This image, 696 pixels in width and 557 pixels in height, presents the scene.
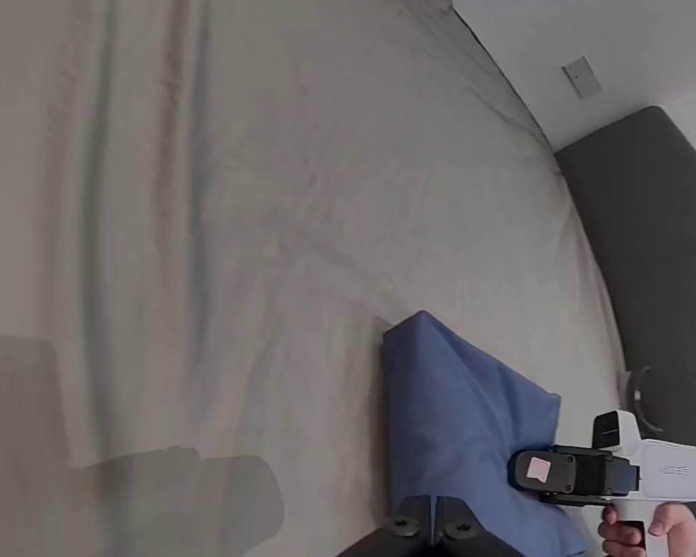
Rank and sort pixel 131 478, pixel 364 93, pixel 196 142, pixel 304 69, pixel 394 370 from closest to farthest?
pixel 131 478
pixel 196 142
pixel 394 370
pixel 304 69
pixel 364 93

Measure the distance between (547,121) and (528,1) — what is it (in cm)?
51.2

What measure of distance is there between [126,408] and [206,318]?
0.052m

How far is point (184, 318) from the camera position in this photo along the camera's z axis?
160 mm

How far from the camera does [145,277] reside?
0.154 metres

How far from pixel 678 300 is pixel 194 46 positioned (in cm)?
117.2

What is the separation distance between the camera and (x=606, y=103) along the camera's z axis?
1243 mm

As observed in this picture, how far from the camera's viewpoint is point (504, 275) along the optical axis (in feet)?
1.414

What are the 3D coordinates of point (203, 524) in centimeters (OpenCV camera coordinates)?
(-6.0, 8.9, 12.6)

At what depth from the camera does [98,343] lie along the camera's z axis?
0.427 feet

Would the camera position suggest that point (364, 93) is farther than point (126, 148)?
Yes

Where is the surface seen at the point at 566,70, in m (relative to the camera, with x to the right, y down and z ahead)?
(0.754, -0.809, 1.192)

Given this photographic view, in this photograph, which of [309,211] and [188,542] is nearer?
[188,542]

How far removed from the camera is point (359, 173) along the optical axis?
298 mm

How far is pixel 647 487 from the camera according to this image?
0.780 ft

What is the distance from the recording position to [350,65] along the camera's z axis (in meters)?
0.366

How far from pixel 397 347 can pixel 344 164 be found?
14.3cm

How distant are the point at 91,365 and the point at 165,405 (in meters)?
0.032

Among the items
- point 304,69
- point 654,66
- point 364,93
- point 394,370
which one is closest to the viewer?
point 394,370

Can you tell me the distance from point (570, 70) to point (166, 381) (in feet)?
5.193

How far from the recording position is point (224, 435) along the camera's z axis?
0.150 m

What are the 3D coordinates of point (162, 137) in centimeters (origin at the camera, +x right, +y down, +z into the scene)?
(-9.6, -7.2, 18.4)

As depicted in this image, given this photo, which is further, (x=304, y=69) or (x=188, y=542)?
(x=304, y=69)
